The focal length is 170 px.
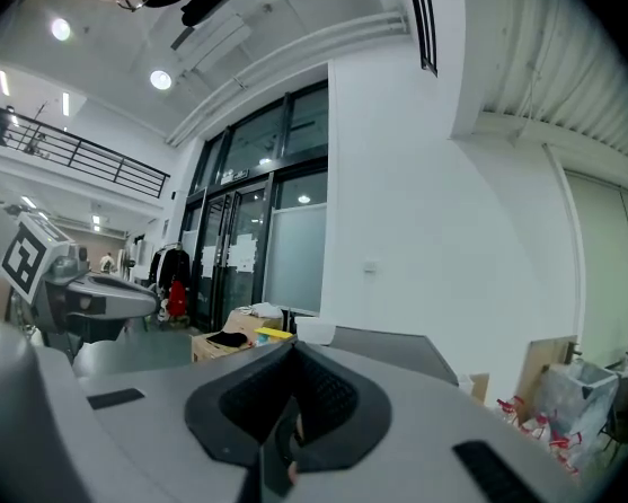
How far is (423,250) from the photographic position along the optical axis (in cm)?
115.8

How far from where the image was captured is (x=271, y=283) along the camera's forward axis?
2078 millimetres

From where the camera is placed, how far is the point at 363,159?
4.833 ft

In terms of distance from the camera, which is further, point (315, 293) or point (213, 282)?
point (213, 282)

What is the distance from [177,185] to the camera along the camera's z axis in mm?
3385

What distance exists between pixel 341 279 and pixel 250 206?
1856mm

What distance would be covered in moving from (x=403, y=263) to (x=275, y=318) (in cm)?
126.6

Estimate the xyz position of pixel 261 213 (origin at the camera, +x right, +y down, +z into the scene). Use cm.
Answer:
(-75.4, -54.9, 233.8)

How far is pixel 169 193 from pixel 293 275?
4.429 metres

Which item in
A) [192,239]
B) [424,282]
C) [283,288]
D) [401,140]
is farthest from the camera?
[192,239]

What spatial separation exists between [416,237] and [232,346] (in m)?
1.715

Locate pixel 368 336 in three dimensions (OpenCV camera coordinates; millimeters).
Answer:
(267, 407, 753)

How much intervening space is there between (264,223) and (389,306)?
1759 millimetres

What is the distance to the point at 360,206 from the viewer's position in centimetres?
141.7

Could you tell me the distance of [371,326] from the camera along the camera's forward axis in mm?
1218

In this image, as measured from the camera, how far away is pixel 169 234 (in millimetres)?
3097

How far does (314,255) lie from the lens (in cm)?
190.4

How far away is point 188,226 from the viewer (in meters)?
3.401

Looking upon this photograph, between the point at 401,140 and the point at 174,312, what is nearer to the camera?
the point at 401,140

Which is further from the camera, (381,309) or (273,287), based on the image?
(273,287)

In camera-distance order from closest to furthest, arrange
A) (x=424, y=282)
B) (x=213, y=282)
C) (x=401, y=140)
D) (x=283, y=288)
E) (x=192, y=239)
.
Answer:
(x=424, y=282) → (x=401, y=140) → (x=283, y=288) → (x=213, y=282) → (x=192, y=239)

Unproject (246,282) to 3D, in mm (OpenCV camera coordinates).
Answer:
(-943, 432, 2233)

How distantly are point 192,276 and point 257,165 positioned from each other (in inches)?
94.18
